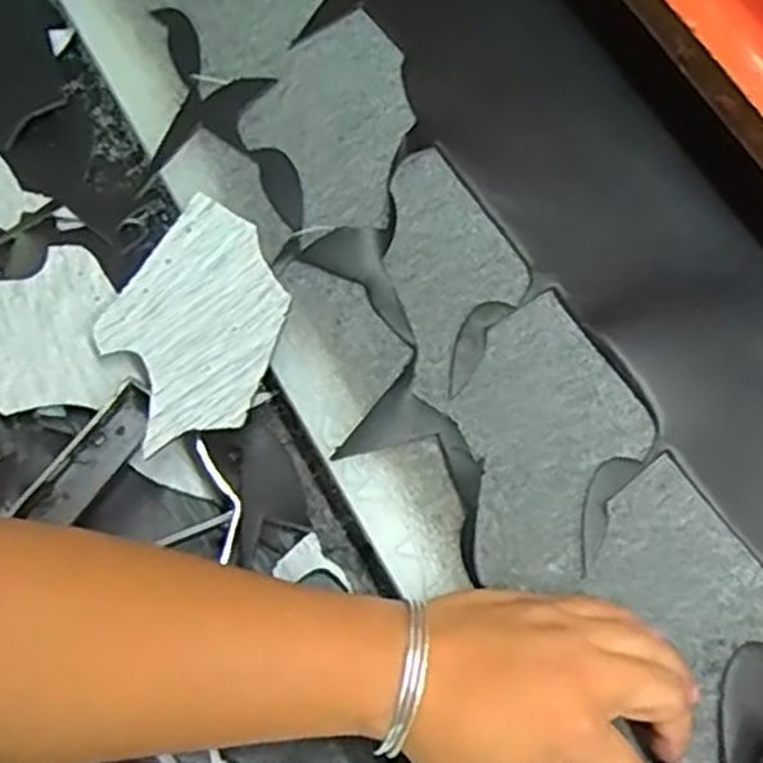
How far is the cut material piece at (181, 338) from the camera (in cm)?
41.4
